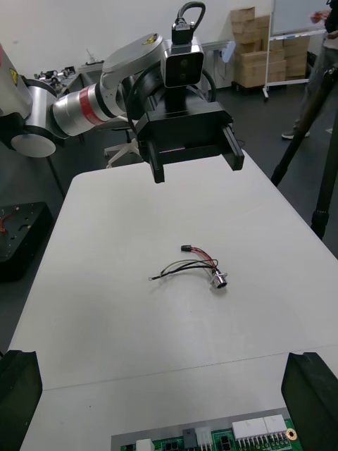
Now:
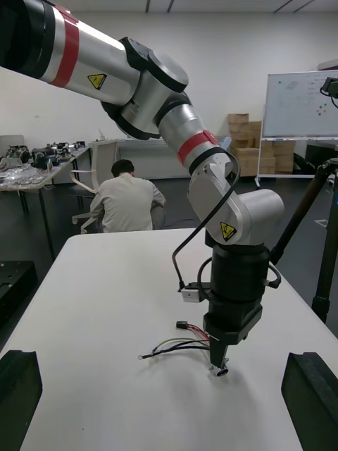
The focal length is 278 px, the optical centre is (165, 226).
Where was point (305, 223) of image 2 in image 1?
[317, 133]
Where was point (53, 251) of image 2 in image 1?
[63, 191]
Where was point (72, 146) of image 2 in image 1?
[62, 73]
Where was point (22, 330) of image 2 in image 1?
[46, 266]
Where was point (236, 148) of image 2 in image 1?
[241, 54]
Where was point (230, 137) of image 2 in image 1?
[234, 40]
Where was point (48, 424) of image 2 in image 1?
[81, 335]
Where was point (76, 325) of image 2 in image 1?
[92, 258]
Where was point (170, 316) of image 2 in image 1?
[175, 242]
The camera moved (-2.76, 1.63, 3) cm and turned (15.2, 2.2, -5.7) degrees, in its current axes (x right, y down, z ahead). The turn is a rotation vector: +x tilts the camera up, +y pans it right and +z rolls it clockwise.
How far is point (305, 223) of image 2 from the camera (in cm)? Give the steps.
In image 1: (317, 133)
Lens distortion: small
Without the rotation = (317, 133) rotated by (-15.2, -2.2, 5.7) degrees = (302, 225)
Shift in x = 302 - 305 = -3 px, too small to triangulate
Depth by eye ~ 335.8 cm
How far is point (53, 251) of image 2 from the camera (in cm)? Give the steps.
In image 1: (63, 191)
Lens distortion: small
Without the rotation = (63, 191) rotated by (-15.2, -2.2, 5.7) degrees = (51, 254)
Shift in y = 254 - 251 = 3 px, too small to triangulate
Depth by eye ~ 248.6 cm
